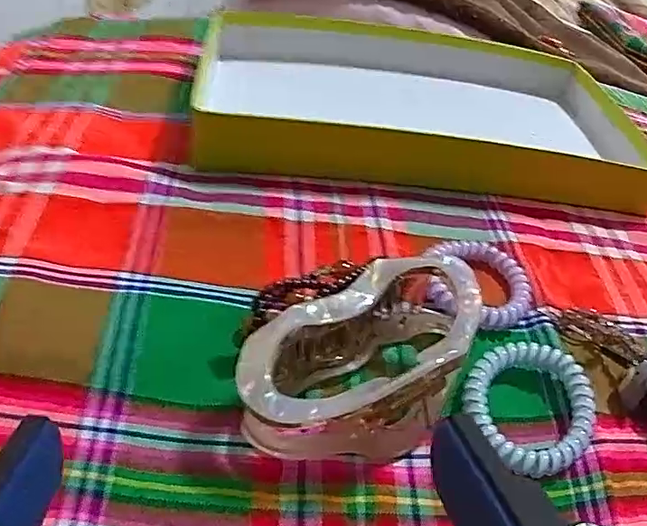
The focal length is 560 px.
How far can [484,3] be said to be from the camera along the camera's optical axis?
1.960ft

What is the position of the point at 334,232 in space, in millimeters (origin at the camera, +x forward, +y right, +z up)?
(245, 5, 13)

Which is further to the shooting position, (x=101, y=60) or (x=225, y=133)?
(x=101, y=60)

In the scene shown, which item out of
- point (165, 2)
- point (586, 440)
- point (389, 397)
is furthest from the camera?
point (165, 2)

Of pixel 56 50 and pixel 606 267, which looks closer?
pixel 606 267

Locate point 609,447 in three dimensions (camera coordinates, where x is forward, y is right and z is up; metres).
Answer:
(0.180, 0.109, -0.067)

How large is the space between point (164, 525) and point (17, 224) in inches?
5.80

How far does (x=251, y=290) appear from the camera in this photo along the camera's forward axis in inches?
8.44

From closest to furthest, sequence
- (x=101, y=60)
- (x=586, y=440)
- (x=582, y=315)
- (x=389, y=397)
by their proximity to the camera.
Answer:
1. (x=389, y=397)
2. (x=586, y=440)
3. (x=582, y=315)
4. (x=101, y=60)

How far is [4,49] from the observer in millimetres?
353

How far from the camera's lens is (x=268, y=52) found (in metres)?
0.370

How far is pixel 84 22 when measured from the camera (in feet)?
1.309

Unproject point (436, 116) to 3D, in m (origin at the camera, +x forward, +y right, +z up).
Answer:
(0.344, 0.074, 0.093)

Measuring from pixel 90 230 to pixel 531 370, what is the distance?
0.623ft

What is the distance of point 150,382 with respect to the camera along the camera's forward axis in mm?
177

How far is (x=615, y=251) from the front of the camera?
27.5 centimetres

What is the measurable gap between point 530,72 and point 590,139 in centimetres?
7.2

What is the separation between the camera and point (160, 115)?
0.300 metres

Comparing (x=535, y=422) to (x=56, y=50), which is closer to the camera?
(x=535, y=422)

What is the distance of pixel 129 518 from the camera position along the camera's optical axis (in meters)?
0.142

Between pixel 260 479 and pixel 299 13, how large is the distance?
0.527 metres

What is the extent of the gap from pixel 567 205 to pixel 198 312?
218mm
